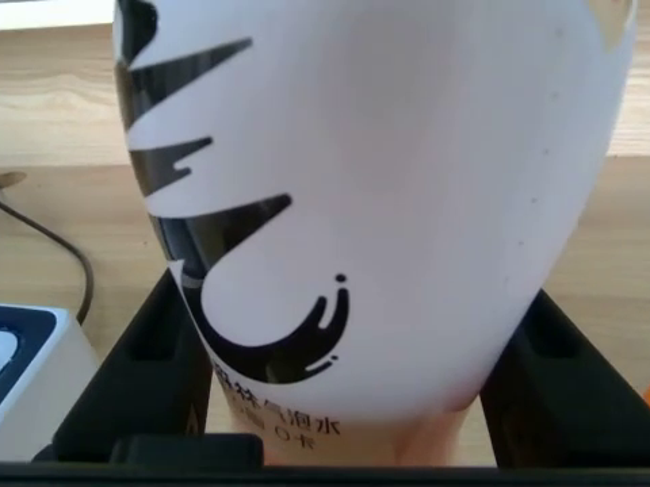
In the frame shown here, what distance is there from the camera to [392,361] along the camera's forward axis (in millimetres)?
69

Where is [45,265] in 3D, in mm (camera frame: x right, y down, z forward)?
(-213, 17, 328)

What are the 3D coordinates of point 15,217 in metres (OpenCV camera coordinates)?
(-0.282, -0.024, 0.391)

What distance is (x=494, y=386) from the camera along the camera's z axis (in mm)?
90

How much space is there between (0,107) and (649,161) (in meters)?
0.683

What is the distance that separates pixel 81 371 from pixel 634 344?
281 mm

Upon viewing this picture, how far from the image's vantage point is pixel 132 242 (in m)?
0.352

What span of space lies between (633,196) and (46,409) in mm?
448

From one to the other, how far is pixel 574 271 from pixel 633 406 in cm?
26.7

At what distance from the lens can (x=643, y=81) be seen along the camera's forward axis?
421 mm

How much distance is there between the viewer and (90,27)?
0.416 m

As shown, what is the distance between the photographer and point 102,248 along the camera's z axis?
0.345 m

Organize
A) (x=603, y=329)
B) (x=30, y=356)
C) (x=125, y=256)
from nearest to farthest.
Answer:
(x=30, y=356) < (x=603, y=329) < (x=125, y=256)

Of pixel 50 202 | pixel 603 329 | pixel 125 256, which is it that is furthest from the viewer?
pixel 50 202

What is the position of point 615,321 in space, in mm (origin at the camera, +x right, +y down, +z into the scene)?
(171, 46, 268)

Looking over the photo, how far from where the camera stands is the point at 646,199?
39.1 cm

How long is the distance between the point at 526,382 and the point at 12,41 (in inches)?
21.46

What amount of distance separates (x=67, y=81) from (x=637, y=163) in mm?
585

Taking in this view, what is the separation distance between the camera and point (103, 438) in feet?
0.207

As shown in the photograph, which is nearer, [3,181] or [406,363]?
[406,363]

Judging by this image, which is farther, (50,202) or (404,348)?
(50,202)

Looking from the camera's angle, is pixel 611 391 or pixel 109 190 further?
pixel 109 190

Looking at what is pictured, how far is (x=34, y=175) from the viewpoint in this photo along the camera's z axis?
1.553ft
